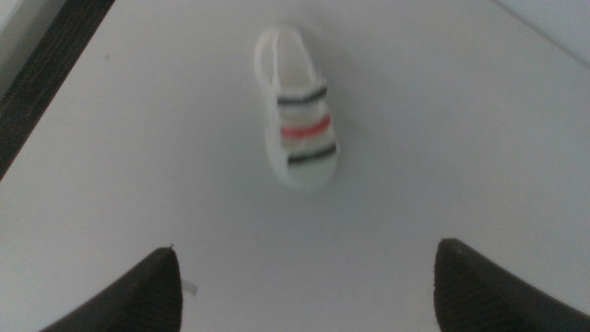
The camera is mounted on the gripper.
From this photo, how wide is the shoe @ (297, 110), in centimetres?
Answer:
Roughly 5 centimetres.
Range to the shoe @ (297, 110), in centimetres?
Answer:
Roughly 34 centimetres.
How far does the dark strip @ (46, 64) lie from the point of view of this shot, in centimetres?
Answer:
Roughly 32 centimetres.
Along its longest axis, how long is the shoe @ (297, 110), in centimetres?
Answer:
Roughly 14 centimetres.
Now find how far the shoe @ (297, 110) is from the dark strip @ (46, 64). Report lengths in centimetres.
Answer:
Roughly 20 centimetres.
